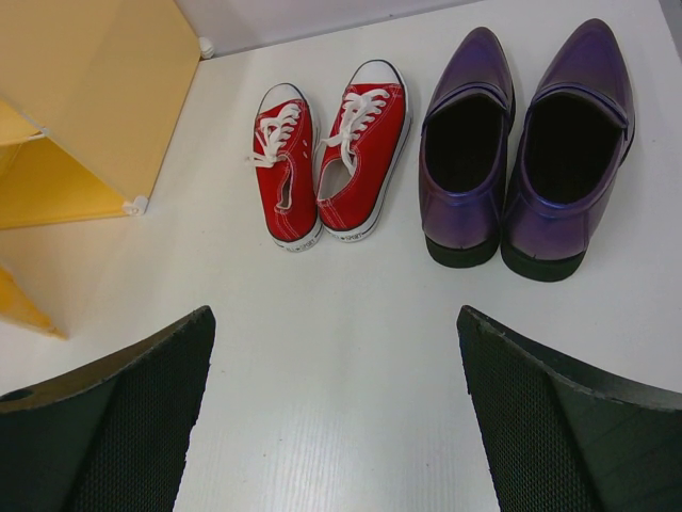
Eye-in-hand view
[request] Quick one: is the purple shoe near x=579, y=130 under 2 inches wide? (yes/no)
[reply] no
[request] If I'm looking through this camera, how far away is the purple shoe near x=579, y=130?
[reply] It's about 13.9 inches away.
